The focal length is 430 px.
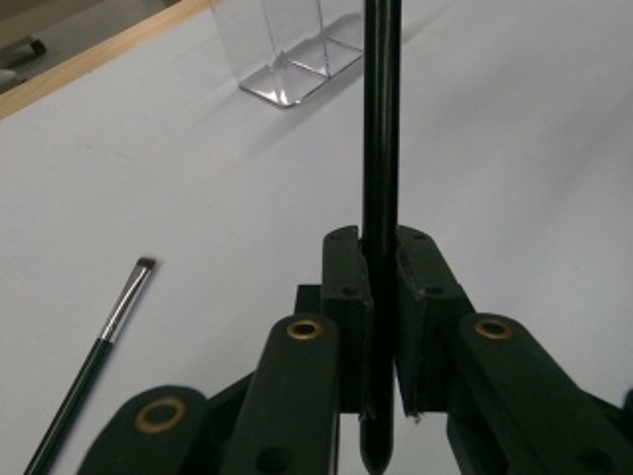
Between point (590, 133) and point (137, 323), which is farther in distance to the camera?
point (590, 133)

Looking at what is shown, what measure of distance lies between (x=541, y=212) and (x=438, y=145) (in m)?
0.071

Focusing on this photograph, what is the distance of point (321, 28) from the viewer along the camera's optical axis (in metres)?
0.277

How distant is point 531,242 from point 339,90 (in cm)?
17.0

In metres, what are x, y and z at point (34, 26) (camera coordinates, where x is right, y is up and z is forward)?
(-0.779, 0.583, 1.205)

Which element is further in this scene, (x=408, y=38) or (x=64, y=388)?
(x=408, y=38)

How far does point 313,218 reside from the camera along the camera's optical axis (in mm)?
231

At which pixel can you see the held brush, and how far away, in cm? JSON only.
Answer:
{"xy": [380, 198], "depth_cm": 8.0}

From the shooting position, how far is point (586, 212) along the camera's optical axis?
20.5cm

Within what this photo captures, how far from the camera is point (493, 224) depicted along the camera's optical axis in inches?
8.26

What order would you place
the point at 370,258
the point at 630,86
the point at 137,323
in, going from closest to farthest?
the point at 370,258 → the point at 137,323 → the point at 630,86

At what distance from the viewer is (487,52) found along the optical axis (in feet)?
0.990

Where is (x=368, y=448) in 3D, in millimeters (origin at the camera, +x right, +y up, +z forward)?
(12, -46, 94)

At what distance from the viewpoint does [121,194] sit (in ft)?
0.879

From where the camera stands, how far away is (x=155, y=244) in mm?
238

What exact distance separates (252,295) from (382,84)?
0.149m

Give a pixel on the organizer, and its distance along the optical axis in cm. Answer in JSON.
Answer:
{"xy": [293, 48], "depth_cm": 27.2}

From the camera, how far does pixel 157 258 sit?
0.232 meters

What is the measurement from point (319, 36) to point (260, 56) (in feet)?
0.135
